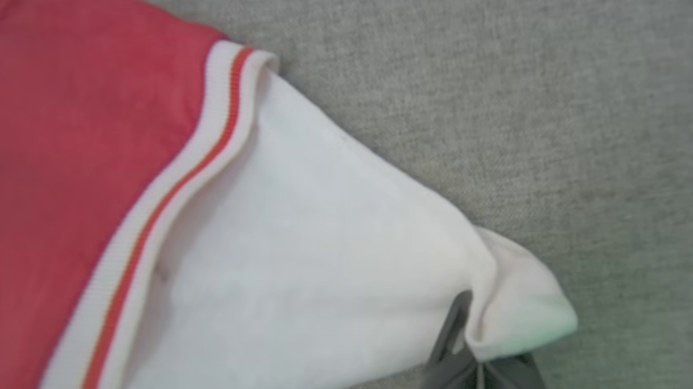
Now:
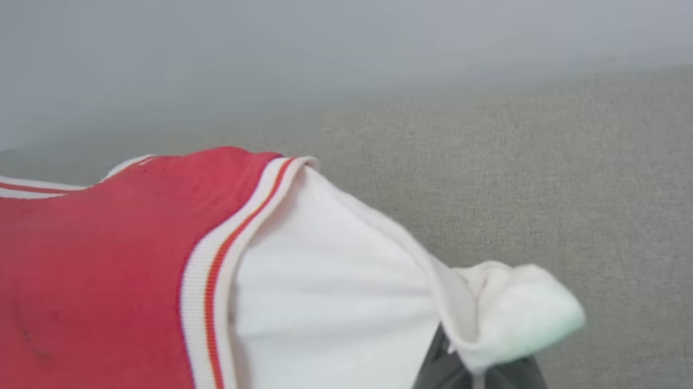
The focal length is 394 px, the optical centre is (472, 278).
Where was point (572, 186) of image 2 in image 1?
out of view
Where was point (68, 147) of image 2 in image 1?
out of view
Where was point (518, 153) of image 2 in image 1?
out of view
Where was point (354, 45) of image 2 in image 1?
out of view
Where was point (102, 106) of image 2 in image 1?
out of view
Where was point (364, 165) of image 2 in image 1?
out of view
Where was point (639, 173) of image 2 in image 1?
out of view
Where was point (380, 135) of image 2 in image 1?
out of view
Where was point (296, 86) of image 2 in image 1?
out of view
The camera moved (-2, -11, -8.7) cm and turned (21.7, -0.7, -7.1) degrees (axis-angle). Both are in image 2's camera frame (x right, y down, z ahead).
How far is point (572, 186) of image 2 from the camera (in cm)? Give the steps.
Same point in image 1: out of view, so can't triangulate
Depth ≈ 28.0 cm
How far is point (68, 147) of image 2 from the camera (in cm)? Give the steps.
Same point in image 1: out of view, so can't triangulate
Depth ≈ 39.6 cm
